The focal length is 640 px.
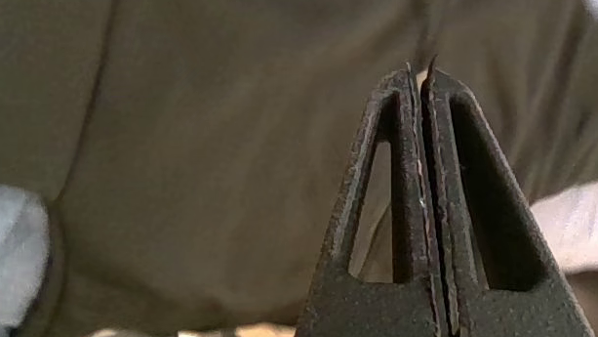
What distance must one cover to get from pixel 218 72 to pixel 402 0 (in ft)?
0.510

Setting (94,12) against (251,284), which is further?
(251,284)

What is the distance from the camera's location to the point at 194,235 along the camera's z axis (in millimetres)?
369

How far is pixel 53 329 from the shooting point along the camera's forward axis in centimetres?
36.4

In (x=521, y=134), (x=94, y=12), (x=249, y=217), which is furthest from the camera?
(x=521, y=134)

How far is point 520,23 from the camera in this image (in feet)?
1.739

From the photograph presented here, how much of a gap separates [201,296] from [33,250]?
10.9 cm

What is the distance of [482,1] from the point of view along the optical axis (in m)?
0.483

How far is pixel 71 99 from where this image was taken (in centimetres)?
28.9

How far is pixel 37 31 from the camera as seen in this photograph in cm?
27.1

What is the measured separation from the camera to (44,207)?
0.306m

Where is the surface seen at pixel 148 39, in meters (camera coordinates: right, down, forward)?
(-0.071, -0.062, 0.304)

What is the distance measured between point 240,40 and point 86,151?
0.096m

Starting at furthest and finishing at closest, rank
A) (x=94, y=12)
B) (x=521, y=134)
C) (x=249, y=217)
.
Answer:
1. (x=521, y=134)
2. (x=249, y=217)
3. (x=94, y=12)

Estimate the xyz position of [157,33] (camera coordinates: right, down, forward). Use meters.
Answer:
(-0.067, -0.065, 0.306)

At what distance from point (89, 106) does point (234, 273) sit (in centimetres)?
15.2

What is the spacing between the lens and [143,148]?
0.323 meters

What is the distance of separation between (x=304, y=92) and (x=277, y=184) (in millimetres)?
59

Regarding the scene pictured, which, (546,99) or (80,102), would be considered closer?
(80,102)

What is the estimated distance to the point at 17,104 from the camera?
0.907 ft

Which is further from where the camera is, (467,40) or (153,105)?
(467,40)

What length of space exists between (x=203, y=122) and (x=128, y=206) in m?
0.056

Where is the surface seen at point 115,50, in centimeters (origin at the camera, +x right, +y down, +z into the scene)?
(-8.3, -5.5, 29.5)
